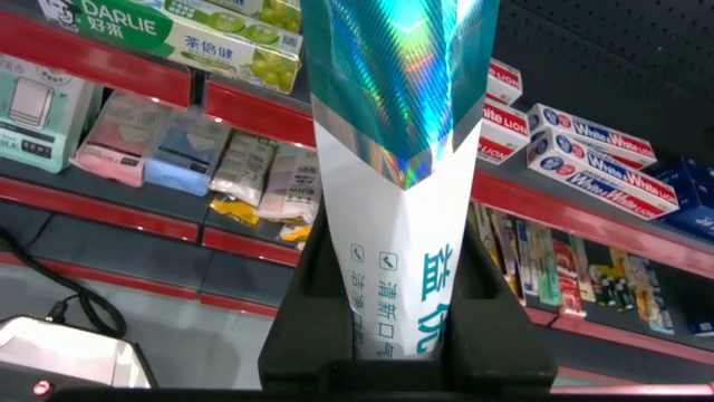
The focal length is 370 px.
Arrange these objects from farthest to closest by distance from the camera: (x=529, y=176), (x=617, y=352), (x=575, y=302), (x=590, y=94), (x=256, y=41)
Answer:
(x=617, y=352) → (x=575, y=302) → (x=590, y=94) → (x=529, y=176) → (x=256, y=41)

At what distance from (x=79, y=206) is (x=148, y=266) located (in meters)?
0.36

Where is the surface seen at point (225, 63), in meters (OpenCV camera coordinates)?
(-0.121, -0.133, 0.351)

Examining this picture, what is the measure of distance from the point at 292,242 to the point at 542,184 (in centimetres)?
47.7

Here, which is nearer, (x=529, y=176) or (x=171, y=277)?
(x=529, y=176)

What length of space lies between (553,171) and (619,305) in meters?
0.74

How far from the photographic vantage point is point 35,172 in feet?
2.14

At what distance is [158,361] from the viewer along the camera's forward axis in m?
1.02

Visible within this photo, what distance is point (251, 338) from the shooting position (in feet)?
3.62

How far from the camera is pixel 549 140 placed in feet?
1.45

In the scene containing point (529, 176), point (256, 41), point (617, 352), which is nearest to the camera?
point (256, 41)

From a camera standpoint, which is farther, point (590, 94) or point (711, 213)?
point (590, 94)

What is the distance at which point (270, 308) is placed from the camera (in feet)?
3.47

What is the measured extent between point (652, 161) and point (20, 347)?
1.24 meters

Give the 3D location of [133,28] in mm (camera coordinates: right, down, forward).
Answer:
(-194, -155, 326)

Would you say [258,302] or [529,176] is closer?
[529,176]

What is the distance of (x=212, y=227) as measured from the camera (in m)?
0.72

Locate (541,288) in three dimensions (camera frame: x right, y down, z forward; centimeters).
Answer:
(46.4, 21.2, 90.0)

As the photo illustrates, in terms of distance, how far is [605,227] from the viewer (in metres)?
0.50

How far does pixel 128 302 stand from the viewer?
40.83 inches

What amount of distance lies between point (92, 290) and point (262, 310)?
46.1 centimetres

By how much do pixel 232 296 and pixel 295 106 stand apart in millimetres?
798

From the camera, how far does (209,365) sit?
3.438ft
